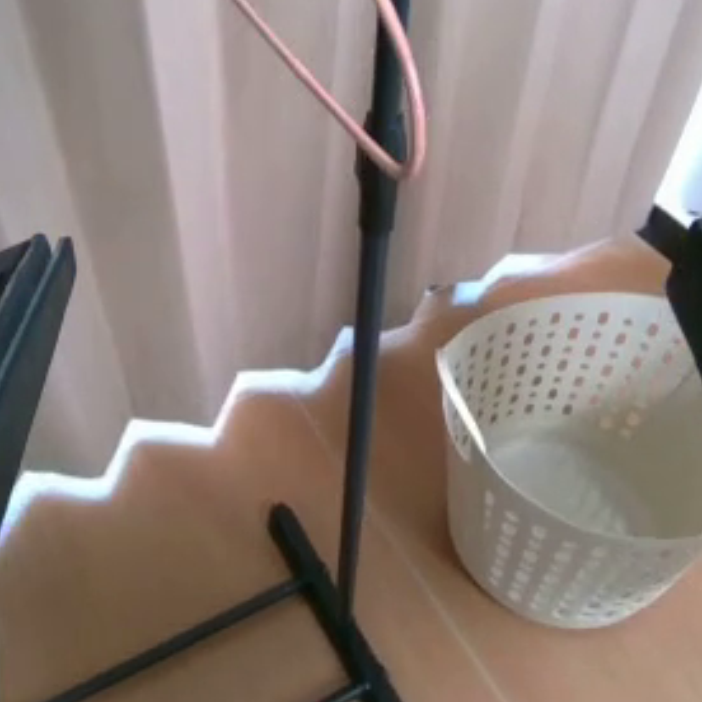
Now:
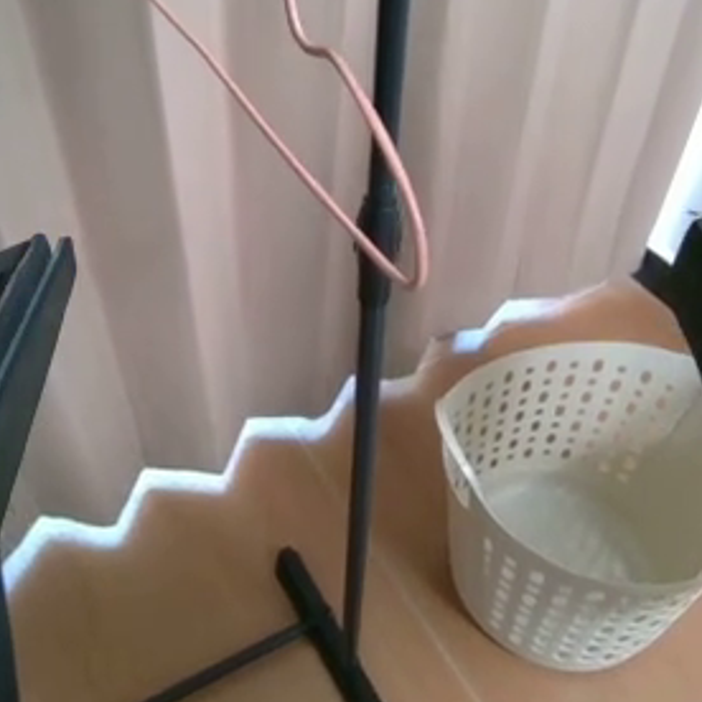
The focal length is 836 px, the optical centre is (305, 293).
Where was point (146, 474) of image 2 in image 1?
[134, 425]
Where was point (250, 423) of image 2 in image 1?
[241, 376]
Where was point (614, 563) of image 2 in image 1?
[616, 519]
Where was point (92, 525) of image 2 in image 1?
[79, 477]
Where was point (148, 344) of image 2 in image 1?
[136, 292]
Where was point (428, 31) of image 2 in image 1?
out of view
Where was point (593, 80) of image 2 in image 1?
[603, 20]
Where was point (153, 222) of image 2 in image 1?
[140, 160]
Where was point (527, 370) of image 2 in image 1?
[530, 321]
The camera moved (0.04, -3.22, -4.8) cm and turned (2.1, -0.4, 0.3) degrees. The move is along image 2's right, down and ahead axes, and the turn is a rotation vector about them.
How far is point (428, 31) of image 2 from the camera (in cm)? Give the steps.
Same point in image 1: out of view, so can't triangulate
Depth by eye ≈ 105.6 cm
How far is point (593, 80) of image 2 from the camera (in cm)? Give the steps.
Same point in image 1: (603, 20)
Lens distortion: small
Without the rotation = (603, 20) rotated by (-2.1, 0.4, -0.3) degrees = (605, 51)
Parallax in y = 51 - 80 = -29 px
Pixels from centre = 51 - 293 = -242 px
Depth = (focal length * move down - pixels from centre * move ahead) / parallax = (836 * (-3.22) - (-242) * (-4.8)) / (-29) = (-2691.92 - 1161.6) / (-29) = -3853.52 / (-29) = 132.9 cm
